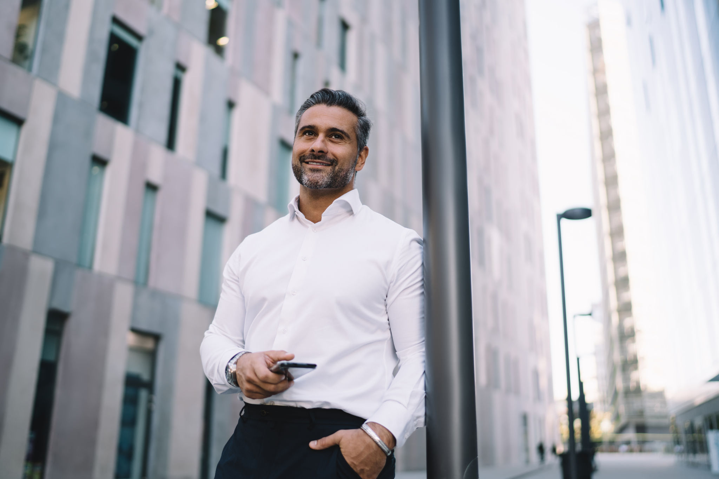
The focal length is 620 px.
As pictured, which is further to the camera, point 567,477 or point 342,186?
point 567,477

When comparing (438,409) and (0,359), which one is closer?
(438,409)

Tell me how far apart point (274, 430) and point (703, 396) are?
34.9m

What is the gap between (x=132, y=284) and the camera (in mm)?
13055

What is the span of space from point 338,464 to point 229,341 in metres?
0.75

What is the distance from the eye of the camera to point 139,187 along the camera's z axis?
44.8 ft

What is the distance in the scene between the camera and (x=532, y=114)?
6031cm

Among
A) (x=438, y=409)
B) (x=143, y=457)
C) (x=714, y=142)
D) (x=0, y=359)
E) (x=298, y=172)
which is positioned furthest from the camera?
(x=714, y=142)

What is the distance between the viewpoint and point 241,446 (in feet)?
7.23

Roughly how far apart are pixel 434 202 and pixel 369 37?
25041mm

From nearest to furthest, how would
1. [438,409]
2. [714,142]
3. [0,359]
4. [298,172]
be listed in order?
[438,409], [298,172], [0,359], [714,142]

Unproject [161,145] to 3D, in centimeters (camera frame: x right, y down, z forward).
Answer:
(-454, -215, 1426)

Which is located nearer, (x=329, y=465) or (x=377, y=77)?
(x=329, y=465)

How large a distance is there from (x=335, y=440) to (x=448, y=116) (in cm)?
110

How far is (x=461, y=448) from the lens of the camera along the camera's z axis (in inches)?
68.4

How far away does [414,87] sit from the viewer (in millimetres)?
29828

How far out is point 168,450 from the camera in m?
13.4

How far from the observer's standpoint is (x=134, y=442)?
42.0 feet

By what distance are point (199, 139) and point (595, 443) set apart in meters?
59.0

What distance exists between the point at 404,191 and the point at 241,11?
38.5 ft

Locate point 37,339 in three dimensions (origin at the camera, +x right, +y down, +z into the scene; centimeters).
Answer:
(-563, 175, 1088)

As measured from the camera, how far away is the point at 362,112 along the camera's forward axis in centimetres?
253

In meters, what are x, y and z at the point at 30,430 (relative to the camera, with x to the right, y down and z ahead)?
(-5.66, 3.28, 10.70)
